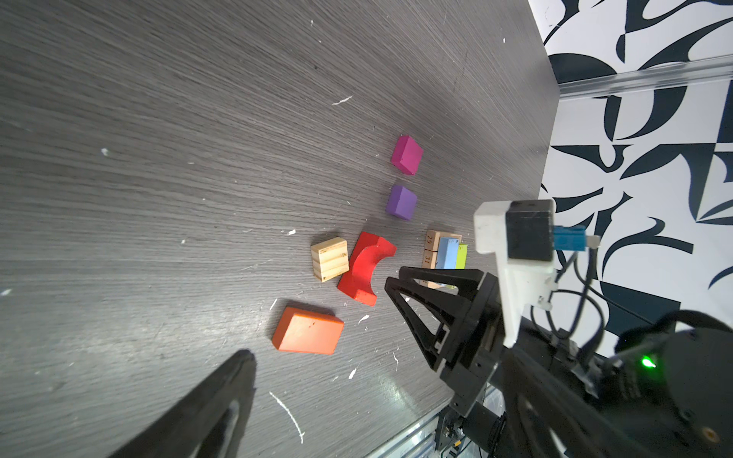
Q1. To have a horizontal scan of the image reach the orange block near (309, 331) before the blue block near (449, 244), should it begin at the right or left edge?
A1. left

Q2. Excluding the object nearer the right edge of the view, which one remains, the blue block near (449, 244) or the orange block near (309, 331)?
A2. the orange block

